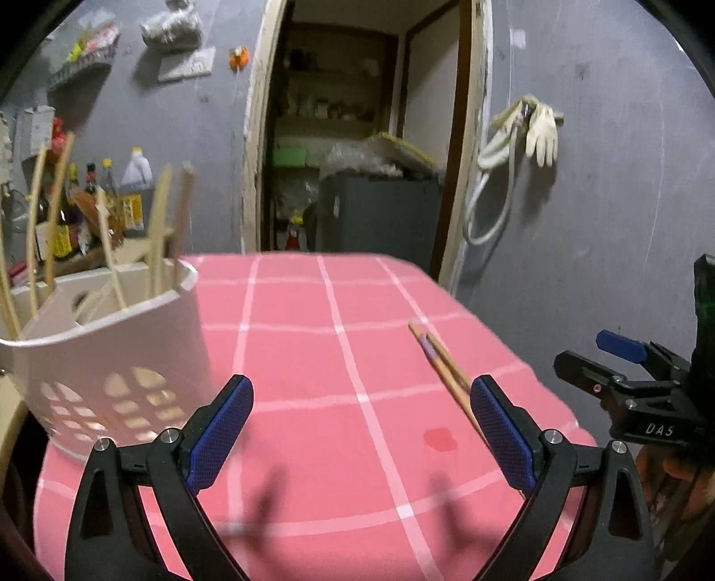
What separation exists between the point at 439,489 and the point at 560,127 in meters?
0.913

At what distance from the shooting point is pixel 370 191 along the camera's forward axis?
3.681 feet

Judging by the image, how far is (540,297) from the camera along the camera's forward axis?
71.0 centimetres

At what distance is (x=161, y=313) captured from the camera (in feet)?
0.311

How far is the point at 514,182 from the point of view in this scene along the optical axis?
75.7 cm

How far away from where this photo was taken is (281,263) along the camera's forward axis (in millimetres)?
419

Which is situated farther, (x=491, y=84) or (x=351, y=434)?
(x=491, y=84)

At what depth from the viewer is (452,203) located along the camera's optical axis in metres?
0.917

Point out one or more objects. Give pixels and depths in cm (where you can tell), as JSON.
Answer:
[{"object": "white perforated holder", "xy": [111, 353]}, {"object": "small red stain", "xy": [440, 440], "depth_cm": 18.6}, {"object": "open doorway", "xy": [358, 134], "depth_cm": 179.2}]

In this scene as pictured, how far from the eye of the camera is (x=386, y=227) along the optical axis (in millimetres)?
1225

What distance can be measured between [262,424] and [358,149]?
50.31 inches

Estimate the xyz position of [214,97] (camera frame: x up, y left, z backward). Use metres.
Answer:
(0.554, 0.391, -0.512)

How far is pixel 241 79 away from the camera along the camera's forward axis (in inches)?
20.04

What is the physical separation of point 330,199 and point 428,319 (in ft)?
3.632

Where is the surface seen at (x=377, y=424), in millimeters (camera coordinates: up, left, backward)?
(-95, -14, -199)

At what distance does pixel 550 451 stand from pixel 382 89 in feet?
7.207

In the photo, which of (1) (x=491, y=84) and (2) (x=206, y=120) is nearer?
(2) (x=206, y=120)

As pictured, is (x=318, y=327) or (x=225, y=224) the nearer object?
(x=318, y=327)
